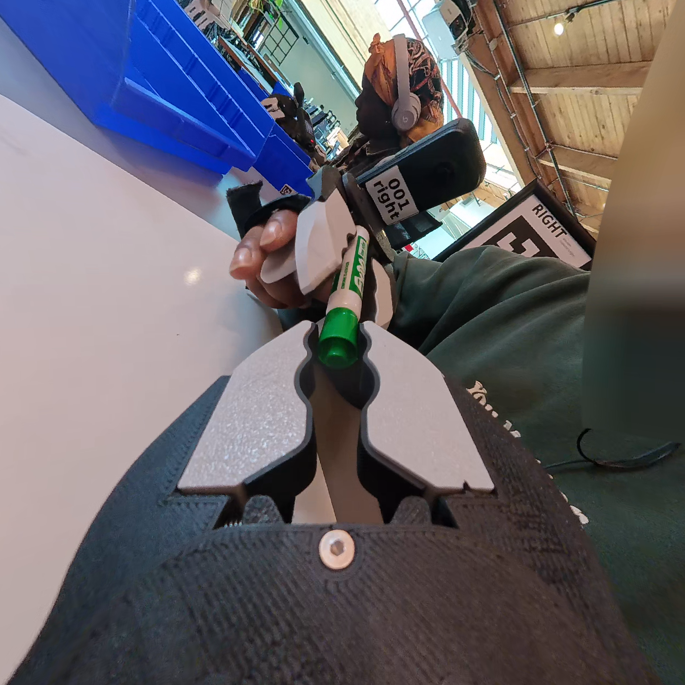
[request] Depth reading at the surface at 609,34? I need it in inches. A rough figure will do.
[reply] Approximately 117 inches
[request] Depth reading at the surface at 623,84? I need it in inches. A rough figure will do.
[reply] Approximately 116 inches
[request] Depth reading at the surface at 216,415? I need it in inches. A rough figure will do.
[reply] Approximately 3 inches
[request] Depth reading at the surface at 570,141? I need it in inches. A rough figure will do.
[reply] Approximately 170 inches
